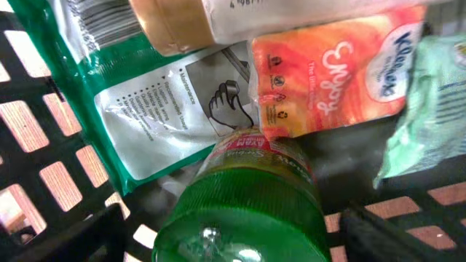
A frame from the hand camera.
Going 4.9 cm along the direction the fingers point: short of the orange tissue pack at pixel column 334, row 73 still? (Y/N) N
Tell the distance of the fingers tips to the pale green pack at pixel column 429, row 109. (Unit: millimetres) 97 mm
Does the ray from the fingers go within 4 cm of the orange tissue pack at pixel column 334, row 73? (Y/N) N
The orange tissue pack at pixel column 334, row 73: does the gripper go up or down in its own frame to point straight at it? Up
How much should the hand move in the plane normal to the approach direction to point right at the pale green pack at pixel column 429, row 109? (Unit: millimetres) Right: 86 mm, then up: 36 mm
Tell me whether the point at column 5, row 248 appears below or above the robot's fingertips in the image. Below
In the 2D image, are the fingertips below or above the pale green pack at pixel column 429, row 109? Below
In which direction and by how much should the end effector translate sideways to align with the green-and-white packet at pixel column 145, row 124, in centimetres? Left: 5.3 cm
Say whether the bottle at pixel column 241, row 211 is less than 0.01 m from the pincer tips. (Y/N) N
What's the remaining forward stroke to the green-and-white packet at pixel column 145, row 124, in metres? 0.061 m
